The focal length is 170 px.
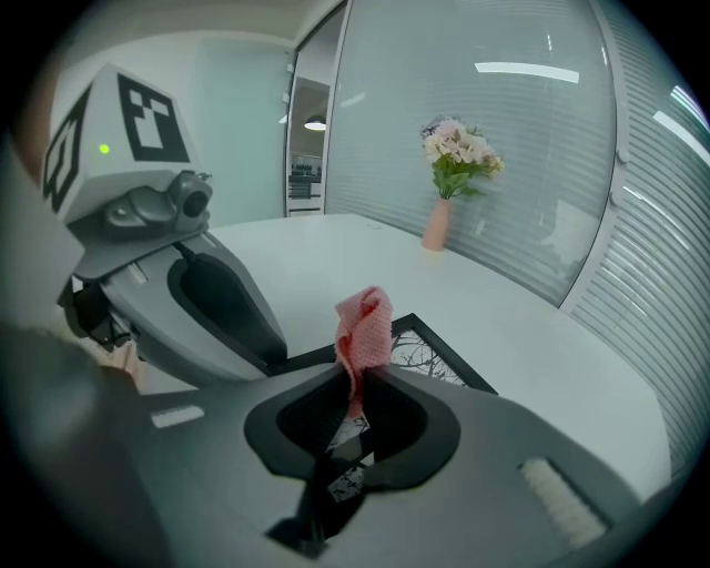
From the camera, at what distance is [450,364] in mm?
128

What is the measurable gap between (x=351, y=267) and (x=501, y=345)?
243mm

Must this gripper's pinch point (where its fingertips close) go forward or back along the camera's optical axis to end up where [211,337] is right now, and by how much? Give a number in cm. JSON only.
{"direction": "back", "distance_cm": 4.4}

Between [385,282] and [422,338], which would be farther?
[385,282]

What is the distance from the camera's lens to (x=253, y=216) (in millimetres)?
1466

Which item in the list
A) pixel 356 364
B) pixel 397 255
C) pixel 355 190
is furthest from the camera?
pixel 355 190

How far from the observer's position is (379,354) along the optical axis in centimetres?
10.1

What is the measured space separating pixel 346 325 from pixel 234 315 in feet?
0.263

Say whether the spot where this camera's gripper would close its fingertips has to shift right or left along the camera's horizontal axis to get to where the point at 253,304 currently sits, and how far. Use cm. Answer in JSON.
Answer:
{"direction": "left", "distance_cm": 6.7}

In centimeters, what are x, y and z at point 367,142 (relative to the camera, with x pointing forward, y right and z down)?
(56.9, 4.6, -56.4)

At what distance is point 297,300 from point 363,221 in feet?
1.541

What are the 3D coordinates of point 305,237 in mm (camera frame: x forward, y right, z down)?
(380, -120, -101)

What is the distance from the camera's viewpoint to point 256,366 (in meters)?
0.078

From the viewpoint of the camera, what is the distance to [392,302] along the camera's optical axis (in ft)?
0.692

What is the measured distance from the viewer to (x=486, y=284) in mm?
284

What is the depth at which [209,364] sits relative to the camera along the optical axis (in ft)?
0.179

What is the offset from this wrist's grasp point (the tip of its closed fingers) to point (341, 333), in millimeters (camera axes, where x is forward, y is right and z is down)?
(2, -3, -18)

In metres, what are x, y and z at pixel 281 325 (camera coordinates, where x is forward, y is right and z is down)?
(0.161, -0.077, 0.046)

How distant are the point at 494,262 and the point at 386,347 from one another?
43.7 cm

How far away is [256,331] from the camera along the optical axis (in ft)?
0.348

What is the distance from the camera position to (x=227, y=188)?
1199 millimetres

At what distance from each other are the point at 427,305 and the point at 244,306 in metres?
0.205

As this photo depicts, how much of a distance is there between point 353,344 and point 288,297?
0.127 m

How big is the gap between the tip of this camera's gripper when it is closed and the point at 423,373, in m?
0.068

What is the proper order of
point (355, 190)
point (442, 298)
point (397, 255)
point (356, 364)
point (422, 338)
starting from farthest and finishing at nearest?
point (355, 190)
point (397, 255)
point (442, 298)
point (422, 338)
point (356, 364)

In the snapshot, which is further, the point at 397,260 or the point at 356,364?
the point at 397,260

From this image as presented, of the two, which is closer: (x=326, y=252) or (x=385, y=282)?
(x=385, y=282)
